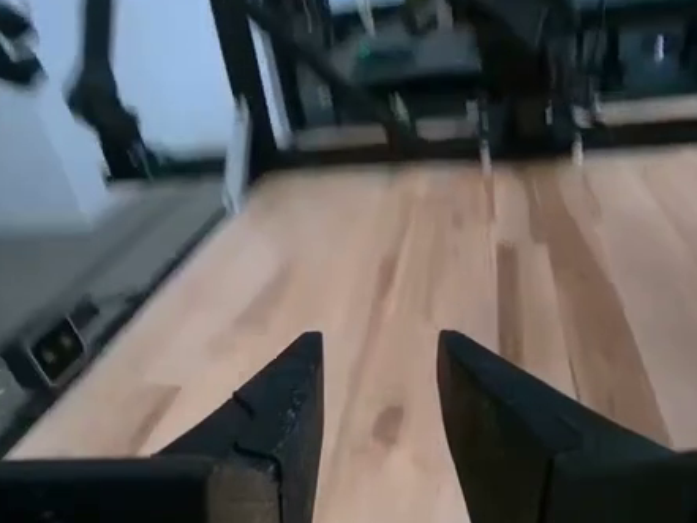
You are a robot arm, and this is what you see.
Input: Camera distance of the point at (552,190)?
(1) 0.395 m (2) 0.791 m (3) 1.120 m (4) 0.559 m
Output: 4
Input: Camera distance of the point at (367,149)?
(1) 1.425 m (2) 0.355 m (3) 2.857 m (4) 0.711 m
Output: 4
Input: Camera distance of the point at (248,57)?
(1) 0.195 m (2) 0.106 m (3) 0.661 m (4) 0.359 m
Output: 3
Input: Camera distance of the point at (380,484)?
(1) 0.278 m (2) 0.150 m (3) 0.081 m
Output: 1
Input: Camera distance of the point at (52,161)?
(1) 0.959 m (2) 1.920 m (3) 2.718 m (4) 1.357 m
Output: 3
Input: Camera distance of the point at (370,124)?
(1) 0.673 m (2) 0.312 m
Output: 1
